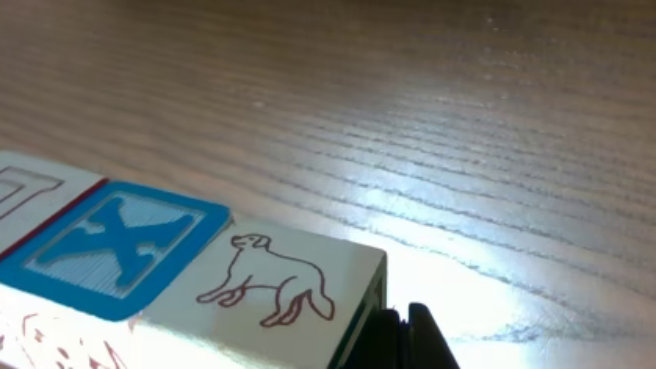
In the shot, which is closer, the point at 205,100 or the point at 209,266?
the point at 209,266

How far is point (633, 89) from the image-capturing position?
0.155m

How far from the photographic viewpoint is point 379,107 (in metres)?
0.193

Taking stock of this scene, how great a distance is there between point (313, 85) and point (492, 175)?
78 millimetres

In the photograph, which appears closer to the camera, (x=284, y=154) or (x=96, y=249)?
(x=96, y=249)

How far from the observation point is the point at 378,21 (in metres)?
0.185

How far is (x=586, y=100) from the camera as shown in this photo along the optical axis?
0.531ft

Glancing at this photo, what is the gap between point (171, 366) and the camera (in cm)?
8.8

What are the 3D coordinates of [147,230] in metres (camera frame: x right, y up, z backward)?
(-0.035, -0.009, -0.104)

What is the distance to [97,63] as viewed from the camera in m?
0.244

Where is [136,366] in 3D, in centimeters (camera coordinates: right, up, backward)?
(-3.2, -3.1, -9.2)

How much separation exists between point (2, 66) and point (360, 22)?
192mm

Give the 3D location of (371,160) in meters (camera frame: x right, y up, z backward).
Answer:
(0.018, 0.010, -0.201)

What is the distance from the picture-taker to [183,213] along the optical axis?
10.9 centimetres

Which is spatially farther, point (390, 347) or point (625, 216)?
point (625, 216)

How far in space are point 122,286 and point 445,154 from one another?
0.126 meters

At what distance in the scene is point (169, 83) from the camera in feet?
0.757

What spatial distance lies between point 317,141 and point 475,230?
0.072m

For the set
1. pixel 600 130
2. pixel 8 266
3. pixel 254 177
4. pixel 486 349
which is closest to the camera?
pixel 8 266

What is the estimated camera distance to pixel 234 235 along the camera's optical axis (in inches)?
4.07

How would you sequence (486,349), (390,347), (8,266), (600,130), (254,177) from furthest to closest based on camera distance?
1. (254,177)
2. (486,349)
3. (600,130)
4. (8,266)
5. (390,347)

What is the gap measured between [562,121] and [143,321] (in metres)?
0.143

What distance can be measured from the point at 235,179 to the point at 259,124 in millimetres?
28
